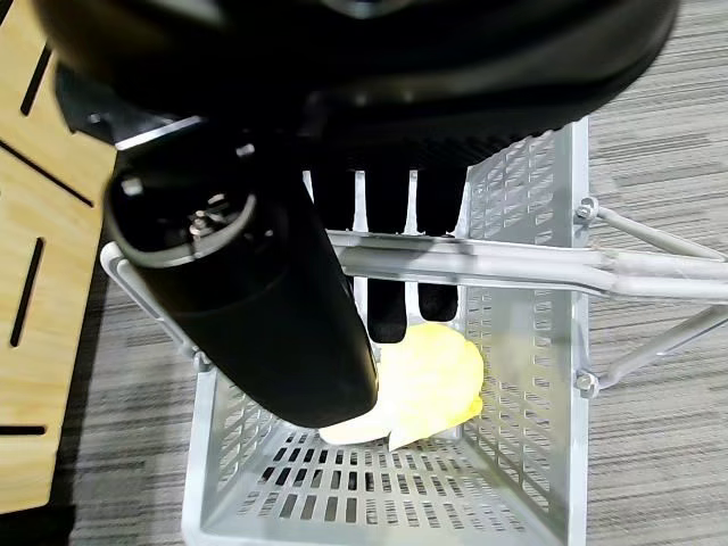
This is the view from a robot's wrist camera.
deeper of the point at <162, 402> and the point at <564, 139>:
point at <162, 402>
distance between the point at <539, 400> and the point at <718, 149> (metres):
0.864
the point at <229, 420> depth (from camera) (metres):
0.260
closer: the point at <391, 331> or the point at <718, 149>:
point at <391, 331>
